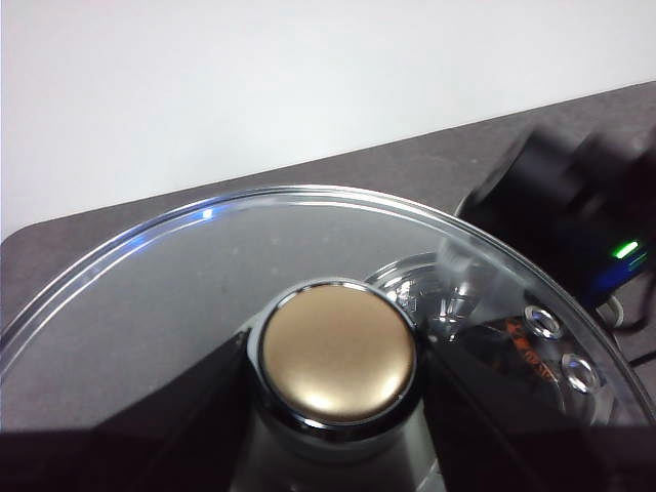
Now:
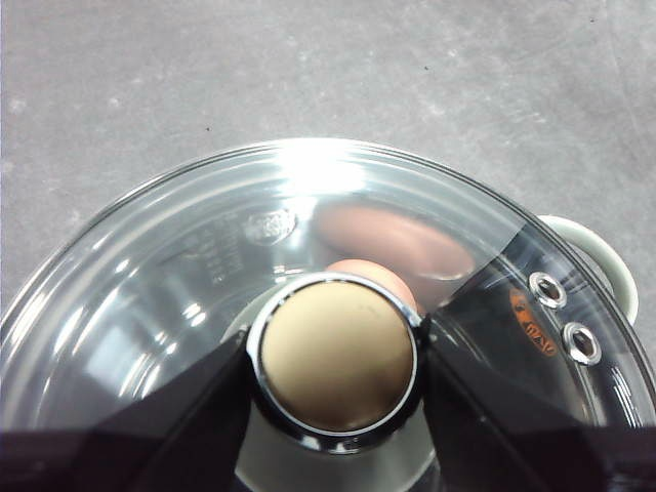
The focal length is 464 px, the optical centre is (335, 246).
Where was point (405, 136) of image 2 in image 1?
hidden
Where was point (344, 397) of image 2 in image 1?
moved
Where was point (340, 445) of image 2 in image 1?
moved
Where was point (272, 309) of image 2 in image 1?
moved
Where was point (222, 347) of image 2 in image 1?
on the gripper
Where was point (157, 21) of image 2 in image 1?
hidden
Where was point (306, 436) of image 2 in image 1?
moved
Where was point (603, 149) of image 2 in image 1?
hidden
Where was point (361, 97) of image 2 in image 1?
hidden
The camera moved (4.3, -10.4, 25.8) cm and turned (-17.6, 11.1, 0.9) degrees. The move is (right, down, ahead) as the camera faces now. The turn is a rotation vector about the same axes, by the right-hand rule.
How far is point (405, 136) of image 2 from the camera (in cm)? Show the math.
Match in image 1: hidden, so can't triangulate
Estimated depth ≈ 41.7 cm
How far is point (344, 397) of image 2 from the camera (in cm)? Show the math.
Match in image 1: it moved, so can't triangulate
Estimated depth ≈ 10.6 cm
